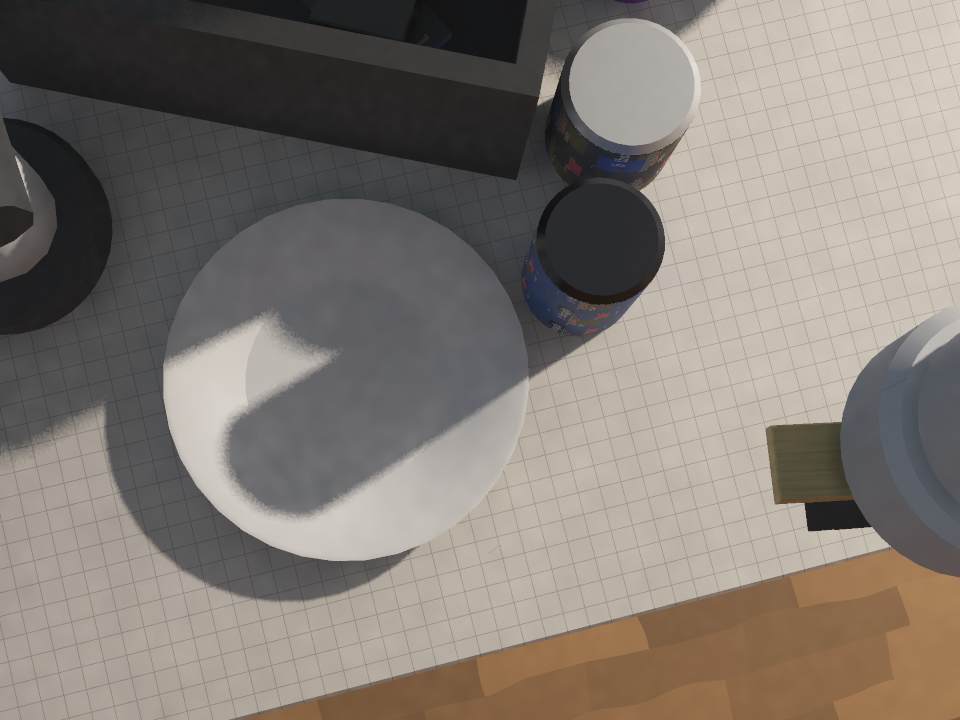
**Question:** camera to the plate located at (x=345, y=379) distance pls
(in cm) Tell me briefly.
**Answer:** 93.5 centimeters.

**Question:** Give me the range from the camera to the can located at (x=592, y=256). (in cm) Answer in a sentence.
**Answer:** I'd estimate 83.0 centimeters.

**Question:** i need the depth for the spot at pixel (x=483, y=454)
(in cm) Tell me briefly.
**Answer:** Estimated at 92.0 centimeters.

